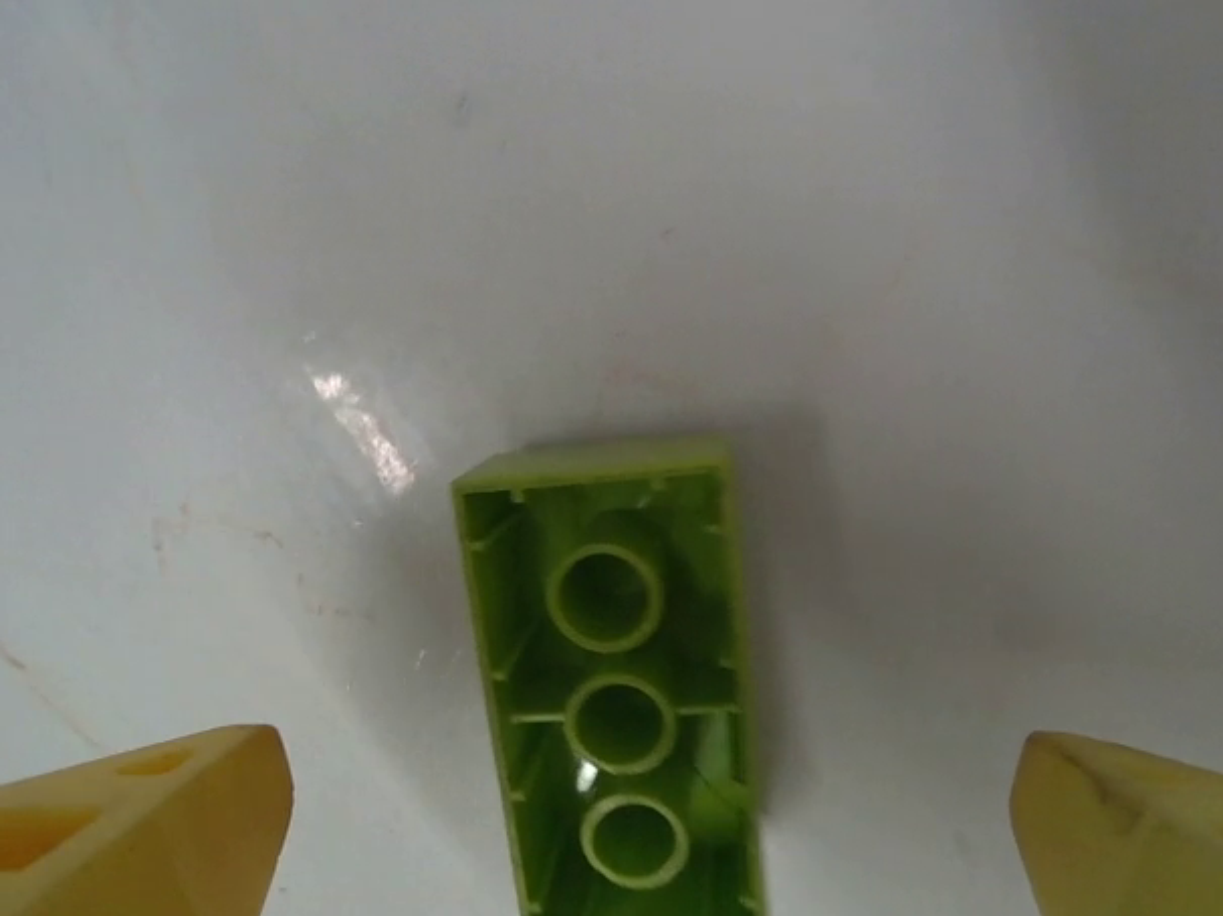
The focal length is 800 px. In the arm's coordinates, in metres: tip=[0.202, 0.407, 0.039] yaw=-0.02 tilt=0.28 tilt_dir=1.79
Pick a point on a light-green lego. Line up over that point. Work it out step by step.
Light-green lego: pixel (616, 747)
Where the gripper would land: (654, 757)
Gap right in the image ~ -0.005 m
Gap up in the image ~ 0.001 m
Image right, in the arm's axes = (cos(yaw), sin(yaw)) = (cos(-0.02), sin(-0.02)) = (1.000, -0.020)
Image up, in the arm's axes = (-sin(yaw), cos(yaw)) = (0.020, 1.000)
Move = gap right * image right + gap up * image up = -0.005 * (1.000, -0.020) + 0.001 * (0.020, 1.000) = (-0.005, 0.001) m
Target = tip + move = (0.202, 0.407) + (-0.005, 0.001) = (0.197, 0.408) m
Distance to move = sqrt((-0.005)**2 + 0.001**2) = 0.005 m
Lined up before moving (within 0.02 m)? 0.005 < 0.02, so yes
